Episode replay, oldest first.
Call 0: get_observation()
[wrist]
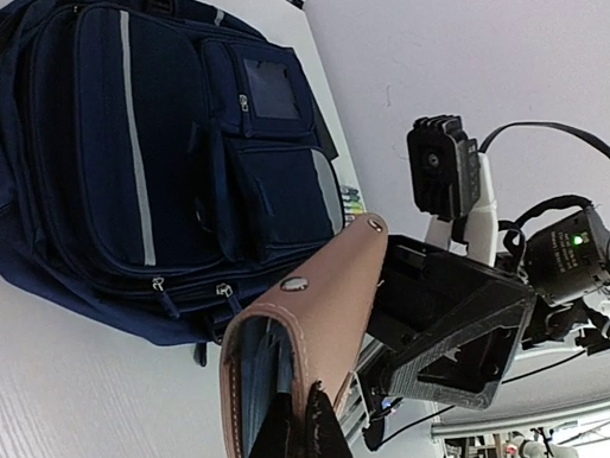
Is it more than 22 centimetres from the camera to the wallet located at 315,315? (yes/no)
no

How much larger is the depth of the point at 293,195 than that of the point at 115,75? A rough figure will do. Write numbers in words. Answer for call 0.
sixteen centimetres

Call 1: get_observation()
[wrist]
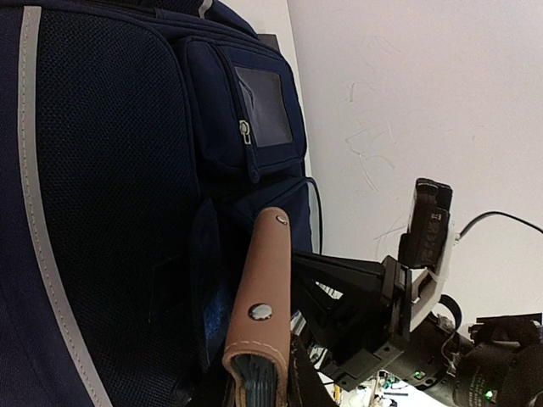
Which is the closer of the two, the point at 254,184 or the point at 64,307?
the point at 64,307

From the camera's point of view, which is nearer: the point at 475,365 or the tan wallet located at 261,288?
the tan wallet located at 261,288

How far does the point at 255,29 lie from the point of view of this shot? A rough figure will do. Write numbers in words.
forty-three centimetres

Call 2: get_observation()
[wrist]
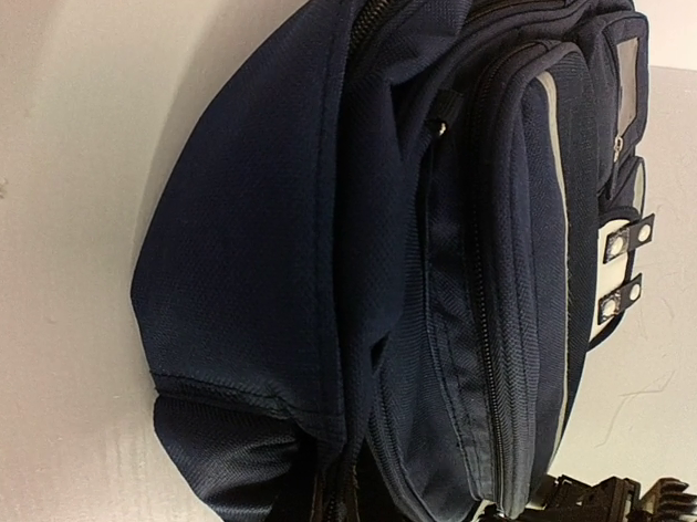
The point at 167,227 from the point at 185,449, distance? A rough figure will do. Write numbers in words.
six centimetres

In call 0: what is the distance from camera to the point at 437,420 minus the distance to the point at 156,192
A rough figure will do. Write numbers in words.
fifty-three centimetres

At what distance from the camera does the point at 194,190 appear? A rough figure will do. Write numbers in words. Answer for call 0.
thirty-three centimetres

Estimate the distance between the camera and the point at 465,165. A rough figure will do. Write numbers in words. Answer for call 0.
twenty centimetres

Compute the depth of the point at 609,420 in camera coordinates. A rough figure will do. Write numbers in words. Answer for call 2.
fifty-eight centimetres

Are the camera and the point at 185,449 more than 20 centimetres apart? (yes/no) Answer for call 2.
no

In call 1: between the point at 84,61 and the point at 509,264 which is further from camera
the point at 509,264

